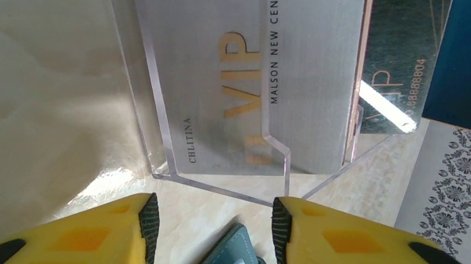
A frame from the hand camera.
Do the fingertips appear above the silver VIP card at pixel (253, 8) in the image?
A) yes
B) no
B
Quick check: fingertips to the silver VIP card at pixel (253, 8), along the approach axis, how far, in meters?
0.014m.
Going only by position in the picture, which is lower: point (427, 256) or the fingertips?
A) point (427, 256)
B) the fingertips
A
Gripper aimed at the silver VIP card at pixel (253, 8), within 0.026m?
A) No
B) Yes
A
